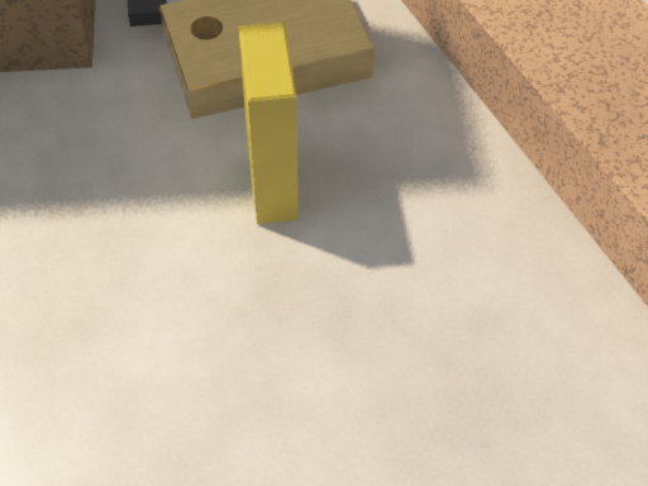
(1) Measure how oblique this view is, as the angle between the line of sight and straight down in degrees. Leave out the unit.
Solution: 34
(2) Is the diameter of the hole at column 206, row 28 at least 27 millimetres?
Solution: no
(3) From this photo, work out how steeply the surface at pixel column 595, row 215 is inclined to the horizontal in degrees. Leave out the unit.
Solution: 90
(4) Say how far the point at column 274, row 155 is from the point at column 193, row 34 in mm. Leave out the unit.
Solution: 92
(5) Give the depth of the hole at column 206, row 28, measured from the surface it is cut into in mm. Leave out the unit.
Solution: 9
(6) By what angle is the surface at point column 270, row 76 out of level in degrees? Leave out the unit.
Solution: 0
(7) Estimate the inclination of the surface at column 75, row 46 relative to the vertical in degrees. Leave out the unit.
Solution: 0
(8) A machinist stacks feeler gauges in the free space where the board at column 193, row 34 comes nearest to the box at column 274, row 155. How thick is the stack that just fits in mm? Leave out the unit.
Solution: 22
